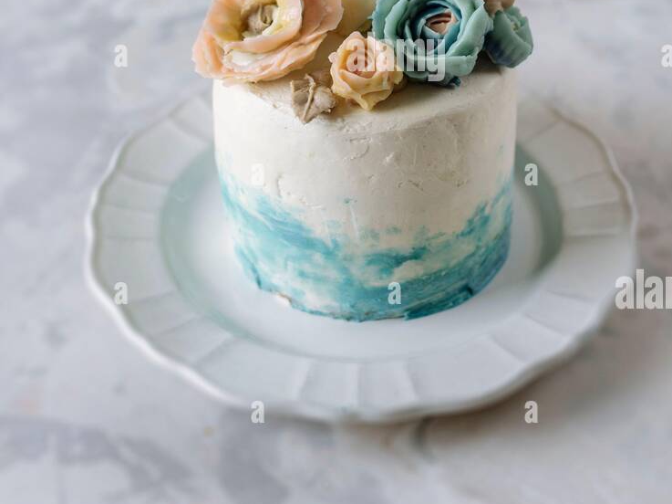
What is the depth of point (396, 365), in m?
0.708
